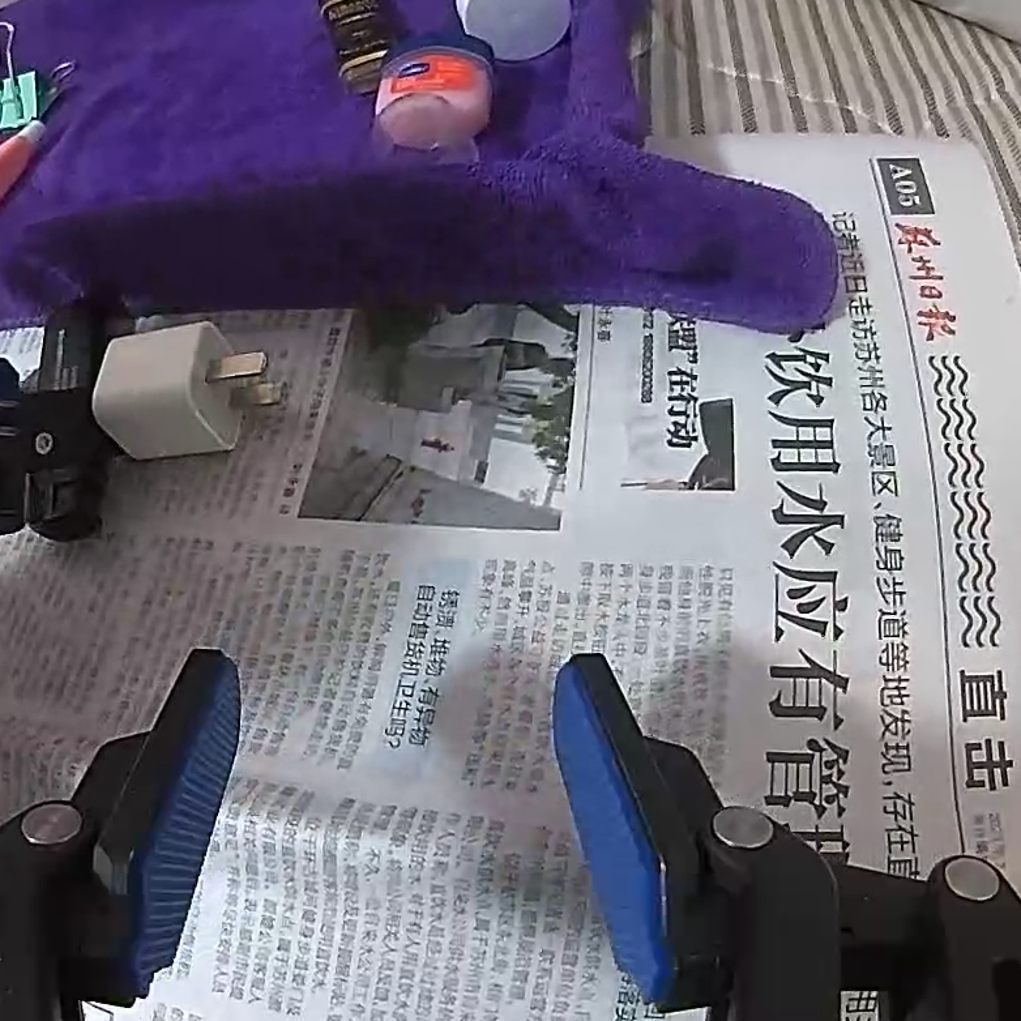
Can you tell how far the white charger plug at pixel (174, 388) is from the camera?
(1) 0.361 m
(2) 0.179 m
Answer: 2
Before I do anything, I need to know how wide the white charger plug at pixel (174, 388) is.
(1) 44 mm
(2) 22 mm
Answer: 1
